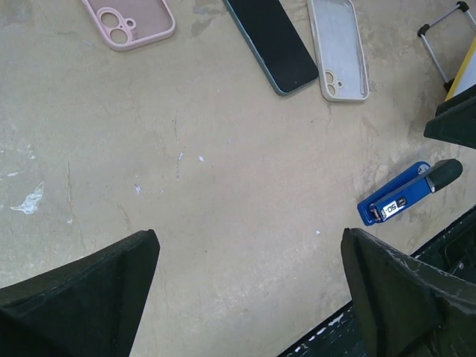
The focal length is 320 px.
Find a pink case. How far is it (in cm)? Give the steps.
Position in the image: (143, 16)
Edges: (96, 25), (175, 25)
Size in pixels = 175 - 96 = 79 px
Physical size ≈ 7.8 cm
Distance = focal length * physical size / size in pixels = 320 * 7.8 / 79 = 31.6 cm
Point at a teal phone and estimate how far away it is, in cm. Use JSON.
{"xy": [259, 15], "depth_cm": 38.9}
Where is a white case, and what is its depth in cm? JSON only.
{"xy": [340, 52], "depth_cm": 44.2}
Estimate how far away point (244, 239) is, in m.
0.35
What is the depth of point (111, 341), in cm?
10.3
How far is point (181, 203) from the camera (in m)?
0.33
